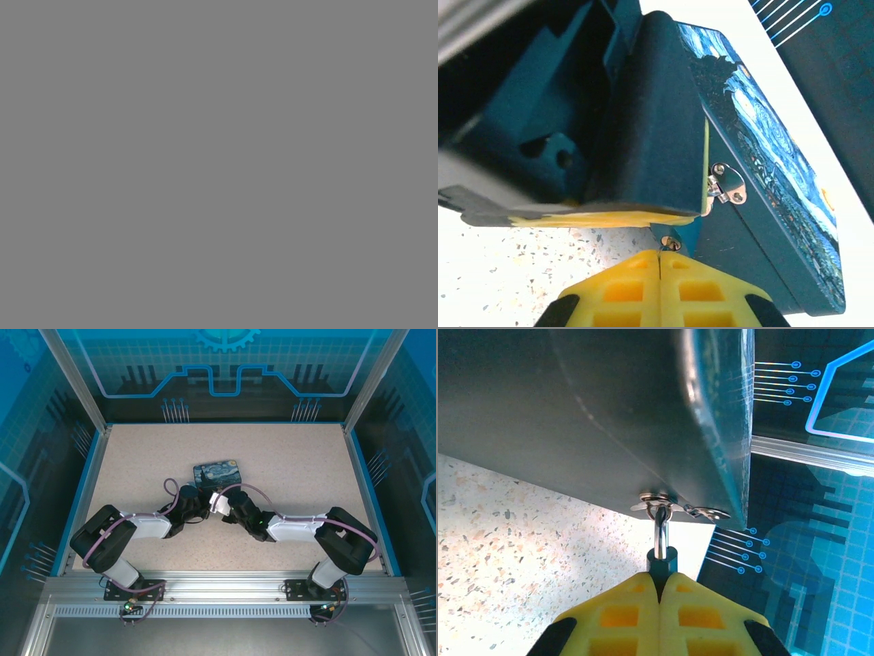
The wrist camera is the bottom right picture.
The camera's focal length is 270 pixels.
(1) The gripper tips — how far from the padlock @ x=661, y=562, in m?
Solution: The gap is 0.011 metres.
